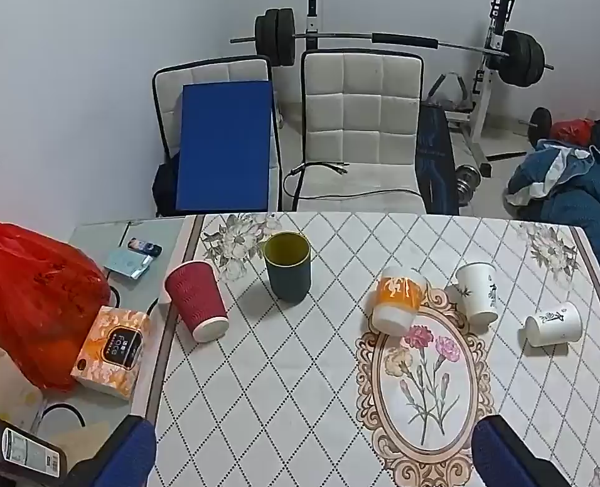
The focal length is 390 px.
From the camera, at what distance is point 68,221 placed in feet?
2.53

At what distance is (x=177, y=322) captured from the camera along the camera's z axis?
60.7 centimetres

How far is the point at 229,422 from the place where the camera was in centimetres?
49.1

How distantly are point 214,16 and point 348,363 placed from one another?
5.921 feet

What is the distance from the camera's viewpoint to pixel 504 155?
2110mm

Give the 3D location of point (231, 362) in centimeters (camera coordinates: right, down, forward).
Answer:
(-10.4, 17.8, 55.6)

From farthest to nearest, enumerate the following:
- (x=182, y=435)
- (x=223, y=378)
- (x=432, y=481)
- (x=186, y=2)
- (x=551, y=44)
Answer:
1. (x=551, y=44)
2. (x=186, y=2)
3. (x=223, y=378)
4. (x=182, y=435)
5. (x=432, y=481)

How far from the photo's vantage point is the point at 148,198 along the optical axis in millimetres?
1190

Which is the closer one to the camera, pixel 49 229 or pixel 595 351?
pixel 595 351

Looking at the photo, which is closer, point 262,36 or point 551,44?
point 262,36

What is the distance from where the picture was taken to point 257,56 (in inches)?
44.67

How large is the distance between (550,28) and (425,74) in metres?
0.90

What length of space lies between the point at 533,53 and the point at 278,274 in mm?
1864

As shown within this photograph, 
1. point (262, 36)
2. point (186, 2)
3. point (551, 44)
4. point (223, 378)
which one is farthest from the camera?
point (551, 44)

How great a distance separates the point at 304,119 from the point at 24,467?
1.21 metres

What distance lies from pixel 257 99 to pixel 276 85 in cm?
114.4

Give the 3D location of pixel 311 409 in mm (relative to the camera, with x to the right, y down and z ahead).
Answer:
(16, 230, 500)

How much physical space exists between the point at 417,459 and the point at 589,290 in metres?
0.50

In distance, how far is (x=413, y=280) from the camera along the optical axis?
0.56 metres

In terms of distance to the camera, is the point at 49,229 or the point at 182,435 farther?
the point at 49,229

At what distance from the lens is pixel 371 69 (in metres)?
1.14

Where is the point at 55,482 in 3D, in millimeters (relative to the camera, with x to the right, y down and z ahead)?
(-370, 333, 400)

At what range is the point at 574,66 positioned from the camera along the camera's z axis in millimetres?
1861
